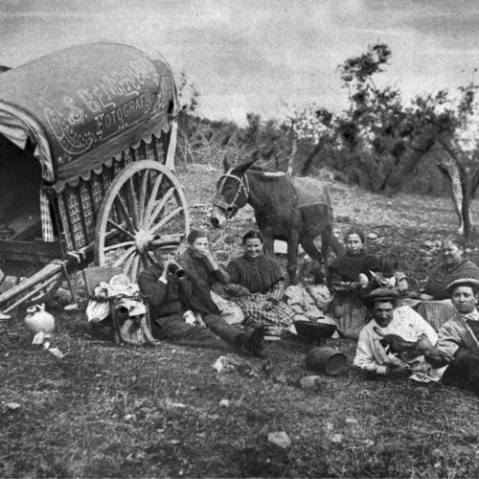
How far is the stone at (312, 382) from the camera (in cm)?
352.5
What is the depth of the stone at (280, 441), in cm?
288.3
